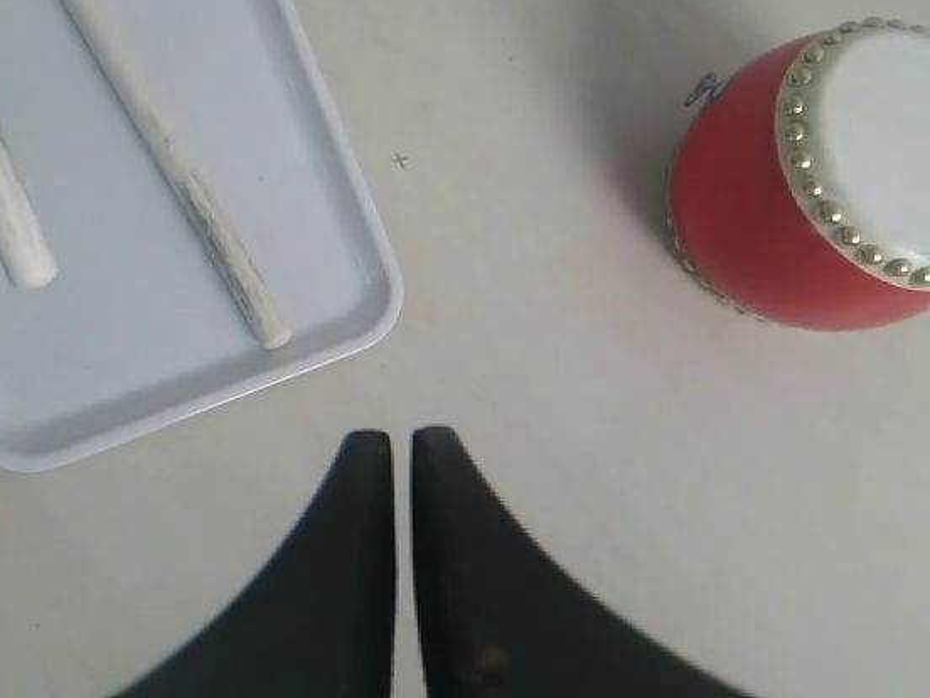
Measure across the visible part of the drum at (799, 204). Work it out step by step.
Actual size: about 13.0 cm
Edge pixels: (799, 39), (799, 326)
Apparent size = 326 - 39 = 287 px
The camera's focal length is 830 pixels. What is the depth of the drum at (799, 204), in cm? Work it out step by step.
Distance from the camera = focal length * actual size / apparent size = 830 * 13.0 / 287 = 37.6 cm
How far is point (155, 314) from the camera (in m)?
0.37
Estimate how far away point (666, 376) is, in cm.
41.6
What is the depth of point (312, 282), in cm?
38.8
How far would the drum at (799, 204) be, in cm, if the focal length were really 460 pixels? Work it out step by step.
Distance from the camera = focal length * actual size / apparent size = 460 * 13.0 / 287 = 20.8 cm
